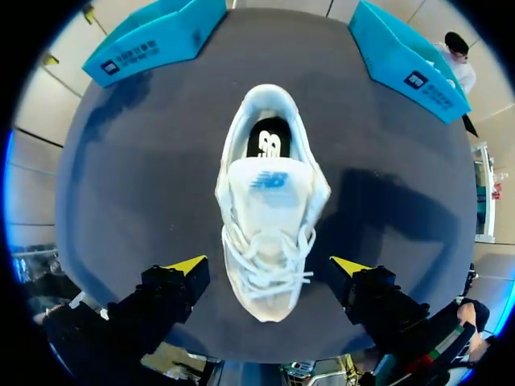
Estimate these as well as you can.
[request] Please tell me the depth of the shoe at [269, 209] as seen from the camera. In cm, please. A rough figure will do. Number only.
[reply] 14
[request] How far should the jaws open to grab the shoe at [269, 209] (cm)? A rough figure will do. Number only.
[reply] 9
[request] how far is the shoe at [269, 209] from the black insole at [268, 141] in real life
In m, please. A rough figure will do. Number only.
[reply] 0.10
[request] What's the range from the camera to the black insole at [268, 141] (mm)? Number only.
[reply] 204
